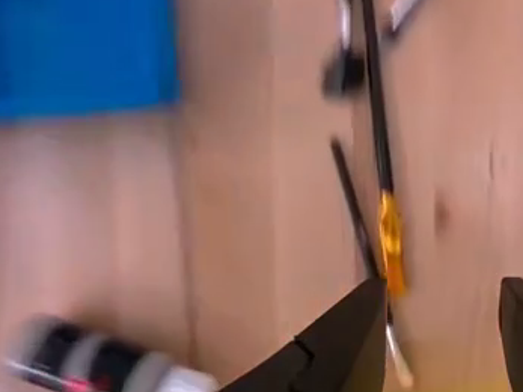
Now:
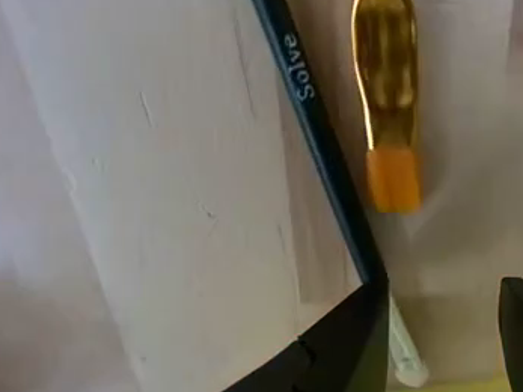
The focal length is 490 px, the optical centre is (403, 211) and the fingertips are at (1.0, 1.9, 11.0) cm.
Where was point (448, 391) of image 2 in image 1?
out of view
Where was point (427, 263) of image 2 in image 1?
[412, 323]
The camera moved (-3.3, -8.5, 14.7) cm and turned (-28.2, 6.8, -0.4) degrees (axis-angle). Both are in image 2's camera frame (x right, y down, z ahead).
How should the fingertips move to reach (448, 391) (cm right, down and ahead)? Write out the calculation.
In image 1: out of view, so can't triangulate
Depth by eye: about 13.5 cm
Right of the camera = (x - centre x) * depth / focal length = (448 - 403) * 13.5 / 490 = 1.2 cm
Down from the camera = (y - centre y) * depth / focal length = (391 - 211) * 13.5 / 490 = 5.0 cm
From the fingertips = (right, down, depth) - fingertips = (1.2, 5.0, 13.5) - (1.0, 1.9, 11.0) = (0.2, 3.1, 2.5) cm
Between the fingers? no
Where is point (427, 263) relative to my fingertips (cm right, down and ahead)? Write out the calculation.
In image 1: (412, 323)
Lens distortion: small
Corrected for the turn = (412, 323) rotated by (28.2, -6.8, 0.4) degrees = (352, 76)
Disparity in y = 76 - 263 = -187 px
Pixels from centre = 76 - 211 = -135 px
Depth = (focal length * move down - pixels from centre * move ahead) / disparity = (490 * (-8.5) - (-135) * 14.7) / (-187) = (-4165 - (-1984.5)) / (-187) = -2180.5 / (-187) = 11.7 cm
Right of the camera = (x - centre x) * depth / focal length = (427 - 403) * 11.7 / 490 = 0.6 cm
Down from the camera = (y - centre y) * depth / focal length = (263 - 211) * 11.7 / 490 = 1.2 cm
From the fingertips = (right, down, depth) - fingertips = (0.6, 1.2, 11.7) - (1.0, 1.9, 11.0) = (-0.4, -0.7, 0.7) cm
Between the fingers? maybe
